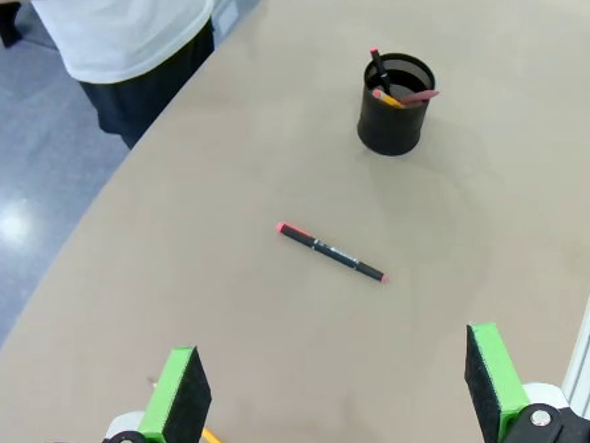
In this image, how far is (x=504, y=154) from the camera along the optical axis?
58.8 centimetres

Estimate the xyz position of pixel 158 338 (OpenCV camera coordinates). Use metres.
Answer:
(-0.153, 0.130, 0.511)

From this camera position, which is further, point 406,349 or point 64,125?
point 64,125

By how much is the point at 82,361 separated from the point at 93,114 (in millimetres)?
1565

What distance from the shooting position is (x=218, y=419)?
1.550 ft

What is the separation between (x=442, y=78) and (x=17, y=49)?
2.235m

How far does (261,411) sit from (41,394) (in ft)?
0.863

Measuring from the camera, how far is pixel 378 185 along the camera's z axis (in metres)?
0.577

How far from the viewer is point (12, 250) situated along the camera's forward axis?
5.256 ft

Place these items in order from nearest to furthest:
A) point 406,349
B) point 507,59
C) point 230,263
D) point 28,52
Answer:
point 406,349 → point 230,263 → point 507,59 → point 28,52

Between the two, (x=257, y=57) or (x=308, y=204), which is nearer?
(x=308, y=204)

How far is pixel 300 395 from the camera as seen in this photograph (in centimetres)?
48.0

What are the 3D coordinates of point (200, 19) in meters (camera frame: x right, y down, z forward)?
(-0.181, -0.376, 0.837)

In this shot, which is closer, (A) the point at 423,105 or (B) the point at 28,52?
(A) the point at 423,105

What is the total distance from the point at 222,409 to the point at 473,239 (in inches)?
13.54

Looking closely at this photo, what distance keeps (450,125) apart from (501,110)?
86 millimetres

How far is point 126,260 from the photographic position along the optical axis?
552mm

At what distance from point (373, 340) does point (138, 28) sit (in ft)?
1.941

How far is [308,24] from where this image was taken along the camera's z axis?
69.7cm

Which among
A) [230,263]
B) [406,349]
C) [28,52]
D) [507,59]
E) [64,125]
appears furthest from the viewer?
[28,52]

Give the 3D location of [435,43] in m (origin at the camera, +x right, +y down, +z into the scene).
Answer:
(0.210, -0.271, 0.673)

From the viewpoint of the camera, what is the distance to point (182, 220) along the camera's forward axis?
570 mm

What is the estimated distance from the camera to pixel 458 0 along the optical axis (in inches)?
28.05
